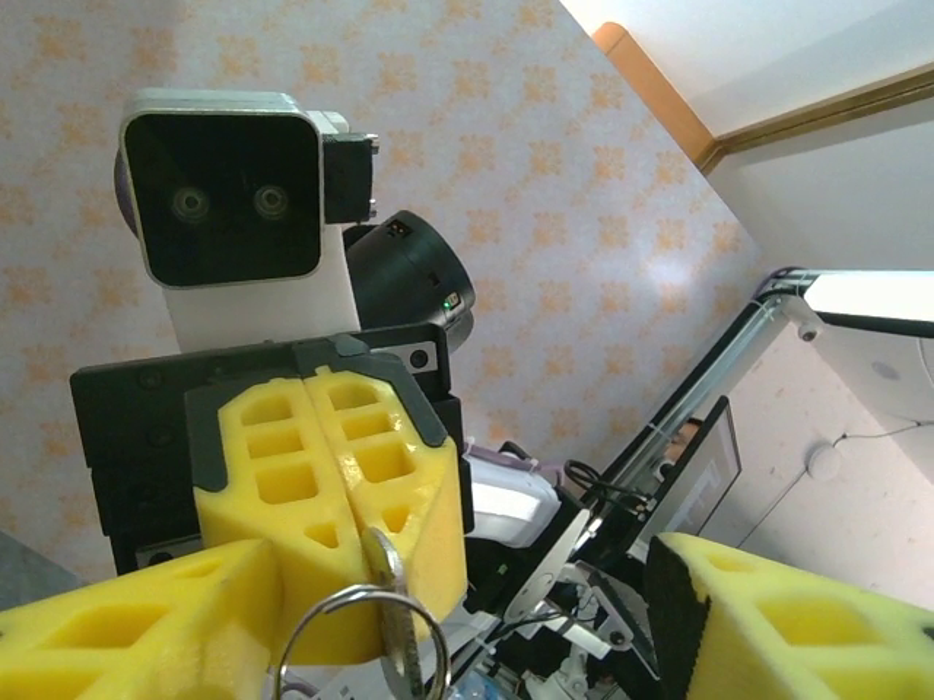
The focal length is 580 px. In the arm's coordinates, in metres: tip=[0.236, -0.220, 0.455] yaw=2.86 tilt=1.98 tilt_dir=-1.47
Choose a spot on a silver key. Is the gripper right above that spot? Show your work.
Silver key: pixel (400, 662)
Where the gripper would land: (423, 615)
Gap right in the image: about 0.001 m
Gap up in the image: about -0.006 m
Image right, in the arm's axes = (cos(yaw), sin(yaw)) = (cos(2.86), sin(2.86)) = (-0.961, 0.278)
Image up, in the arm's axes = (-sin(yaw), cos(yaw)) = (-0.278, -0.961)
Move = gap right * image right + gap up * image up = 0.001 * (-0.961, 0.278) + (-0.006) * (-0.278, -0.961) = (0.001, 0.006) m
New position = tip + move = (0.236, -0.220) + (0.001, 0.006) = (0.237, -0.214) m
Distance to move = sqrt(0.001^2 + 0.006^2) = 0.006 m
Lined up (within 0.02 m)? 0.006 < 0.02, so yes
